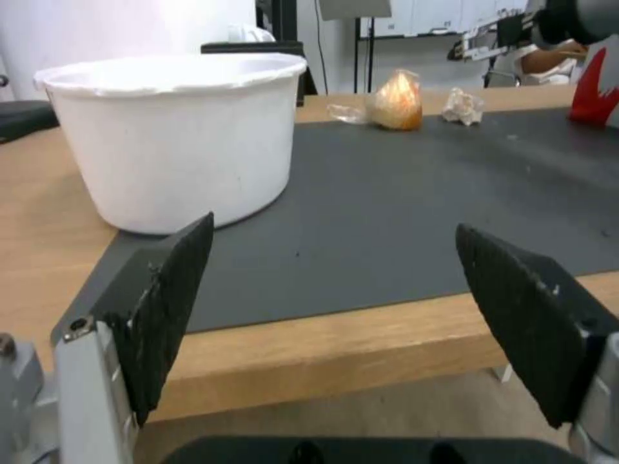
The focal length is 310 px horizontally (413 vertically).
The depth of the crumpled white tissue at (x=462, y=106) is 0.511 meters.
